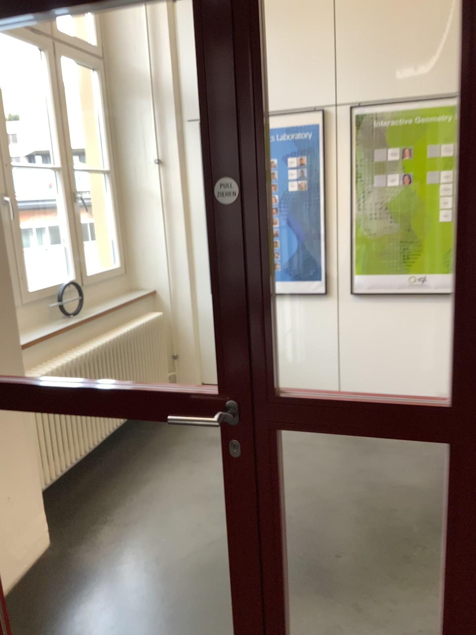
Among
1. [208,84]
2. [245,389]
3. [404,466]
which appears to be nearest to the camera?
[208,84]

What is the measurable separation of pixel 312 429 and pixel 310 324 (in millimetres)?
2758

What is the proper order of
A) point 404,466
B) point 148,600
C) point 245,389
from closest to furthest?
point 245,389 → point 148,600 → point 404,466

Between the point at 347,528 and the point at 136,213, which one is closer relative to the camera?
the point at 347,528

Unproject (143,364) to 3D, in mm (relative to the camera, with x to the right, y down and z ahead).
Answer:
(-677, 393, 3865)

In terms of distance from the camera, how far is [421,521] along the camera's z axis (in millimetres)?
2594

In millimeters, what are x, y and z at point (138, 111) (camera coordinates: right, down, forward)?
(-749, -1518, 4062)

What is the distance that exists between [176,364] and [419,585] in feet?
8.67

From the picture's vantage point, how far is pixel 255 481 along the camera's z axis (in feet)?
4.69

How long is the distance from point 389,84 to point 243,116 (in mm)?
2732

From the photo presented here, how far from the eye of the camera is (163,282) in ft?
14.2

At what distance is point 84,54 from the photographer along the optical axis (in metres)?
3.65

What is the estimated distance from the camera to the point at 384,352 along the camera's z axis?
3930 mm

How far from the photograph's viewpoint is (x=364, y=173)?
370cm

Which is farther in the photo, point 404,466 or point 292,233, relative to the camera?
point 292,233

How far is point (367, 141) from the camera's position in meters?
3.65

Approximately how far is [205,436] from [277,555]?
217 cm

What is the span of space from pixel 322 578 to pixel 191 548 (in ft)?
2.04

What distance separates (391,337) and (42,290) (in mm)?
2438

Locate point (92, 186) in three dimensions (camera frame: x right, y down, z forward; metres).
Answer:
(-1.16, -0.99, 4.25)

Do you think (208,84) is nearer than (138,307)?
Yes

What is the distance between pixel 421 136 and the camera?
3545mm

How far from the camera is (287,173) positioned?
3.86m
